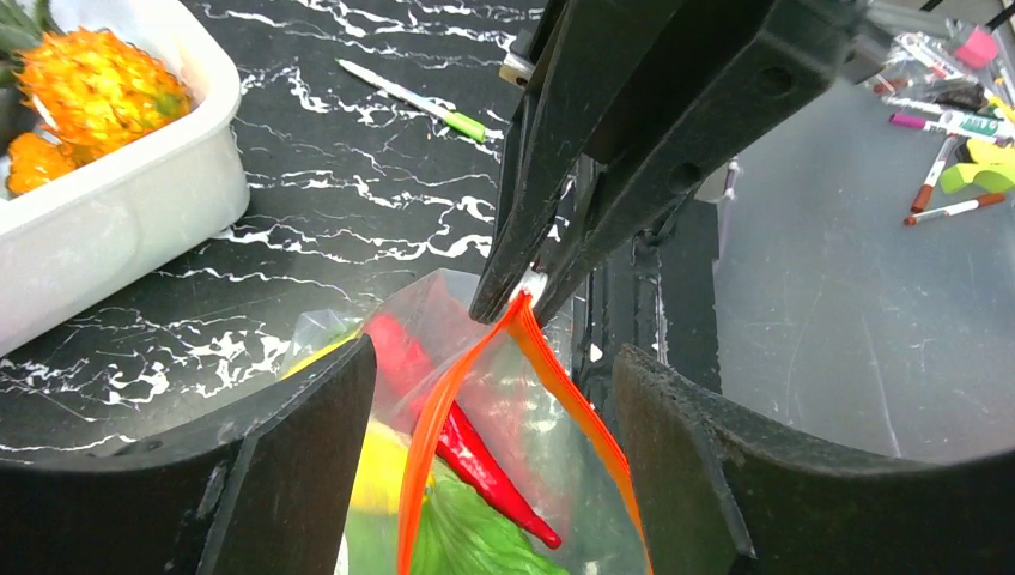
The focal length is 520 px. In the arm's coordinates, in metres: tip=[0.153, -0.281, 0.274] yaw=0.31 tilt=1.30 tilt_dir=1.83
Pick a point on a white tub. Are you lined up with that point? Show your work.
White tub: at (107, 222)
Where the gripper would land if lowered vertically: (430, 460)
Gap right in the picture ~ -0.215 m
Gap up in the picture ~ 0.125 m
Picture right, in the arm's axes = (cos(yaw), sin(yaw)) = (cos(0.31), sin(0.31)) = (0.952, 0.305)
Picture up, in the arm's axes = (-sin(yaw), cos(yaw)) = (-0.305, 0.952)
Move = gap right * picture right + gap up * picture up = -0.215 * (0.952, 0.305) + 0.125 * (-0.305, 0.952) = (-0.243, 0.053) m
Target = tip + move = (0.153, -0.281) + (-0.243, 0.053) = (-0.090, -0.228) m
Distance to move = sqrt((-0.243)**2 + 0.053**2) = 0.249 m
Lined up (within 0.02 m)? 0.249 >= 0.02, so no
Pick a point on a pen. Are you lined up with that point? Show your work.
Pen: at (453, 119)
Where the gripper would land if lowered vertically: (430, 460)
Gap right in the picture ~ 0.002 m
Gap up in the picture ~ 0.317 m
Picture right, in the arm's axes = (cos(yaw), sin(yaw)) = (cos(0.31), sin(0.31)) = (0.952, 0.305)
Picture up, in the arm's axes = (-sin(yaw), cos(yaw)) = (-0.305, 0.952)
Move = gap right * picture right + gap up * picture up = 0.002 * (0.952, 0.305) + 0.317 * (-0.305, 0.952) = (-0.095, 0.302) m
Target = tip + move = (0.153, -0.281) + (-0.095, 0.302) = (0.058, 0.021) m
Distance to move = sqrt((-0.095)**2 + 0.302**2) = 0.317 m
Lined up (within 0.02 m)? 0.317 >= 0.02, so no
